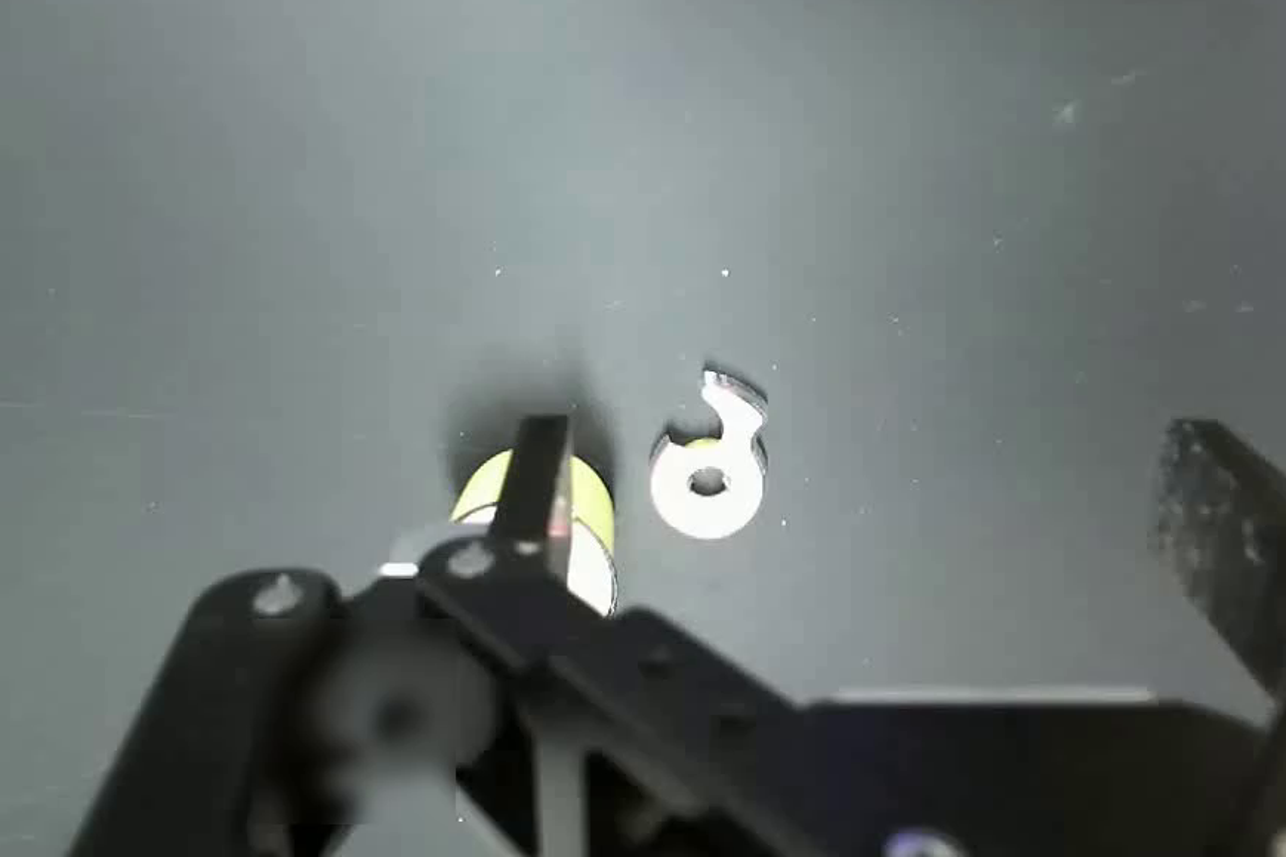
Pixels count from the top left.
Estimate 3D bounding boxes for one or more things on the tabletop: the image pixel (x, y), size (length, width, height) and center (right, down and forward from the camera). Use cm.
white hook-shaped object: [706, 489]; [9.3, 5.9, 1.7]; [3.6, 1.3, 60.2] cm

